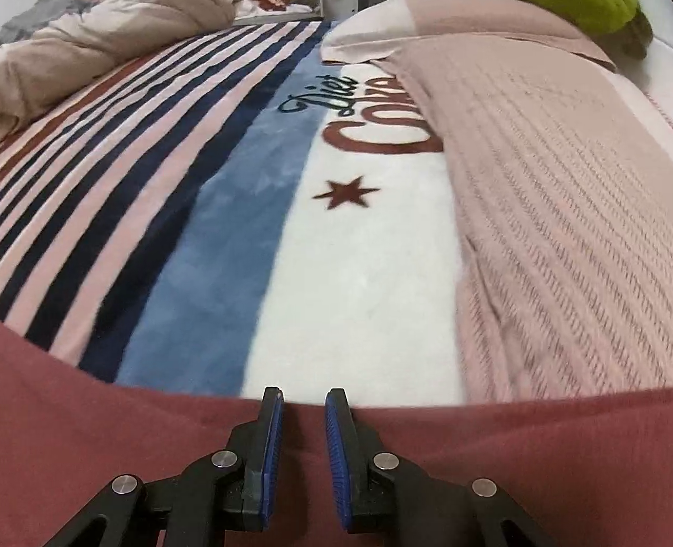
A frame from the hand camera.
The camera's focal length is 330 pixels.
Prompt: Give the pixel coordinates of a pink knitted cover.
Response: (571, 220)

